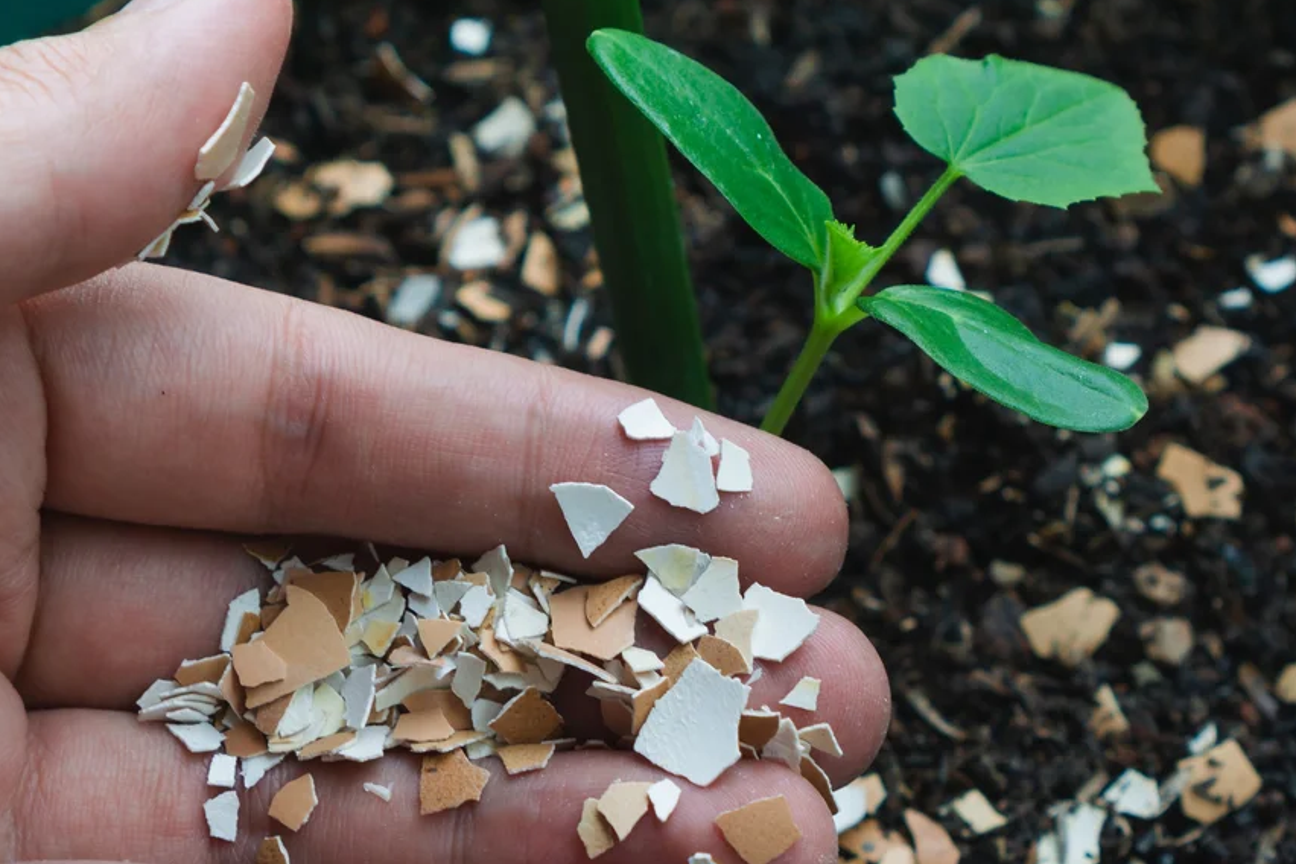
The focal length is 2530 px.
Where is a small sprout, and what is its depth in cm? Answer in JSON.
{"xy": [968, 142], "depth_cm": 24.0}
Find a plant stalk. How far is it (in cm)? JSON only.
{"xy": [844, 309], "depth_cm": 23.3}
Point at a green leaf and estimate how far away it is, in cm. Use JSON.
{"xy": [1009, 358], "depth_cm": 22.6}
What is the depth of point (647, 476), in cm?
25.1
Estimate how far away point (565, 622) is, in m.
0.252
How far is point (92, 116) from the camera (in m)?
0.218
